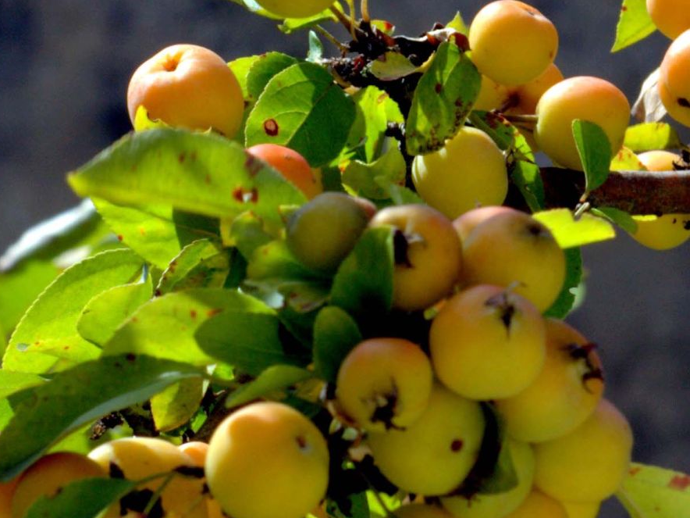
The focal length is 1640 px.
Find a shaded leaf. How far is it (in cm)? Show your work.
Location: (186, 176)
Edge pixels: (70, 173), (303, 197)
Apparent span = sqrt((303 - 70)**2 + (197 - 173)**2) = 234 px
Actual span ~ 5.0 cm
Distance = focal length * actual span / apparent span = 1640 * 5.0 / 234 = 35.0 cm
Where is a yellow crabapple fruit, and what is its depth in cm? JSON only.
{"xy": [266, 465], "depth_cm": 32.1}
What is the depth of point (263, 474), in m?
0.322
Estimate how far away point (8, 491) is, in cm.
35.3
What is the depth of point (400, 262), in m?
0.334
